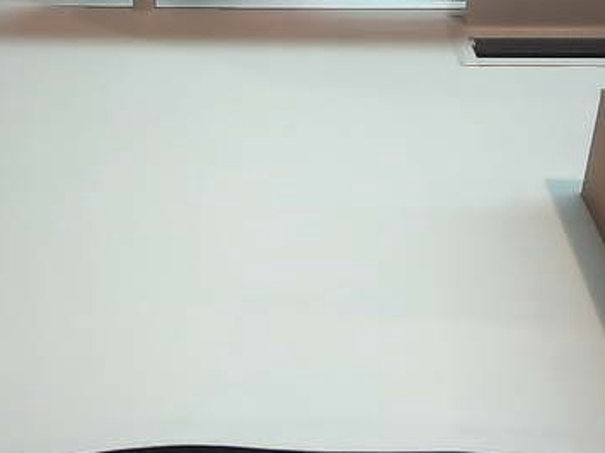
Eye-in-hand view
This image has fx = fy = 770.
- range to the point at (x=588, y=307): 371 mm
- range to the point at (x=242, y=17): 749 mm
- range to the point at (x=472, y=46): 674 mm
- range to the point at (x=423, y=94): 586 mm
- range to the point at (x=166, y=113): 561 mm
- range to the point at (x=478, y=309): 369 mm
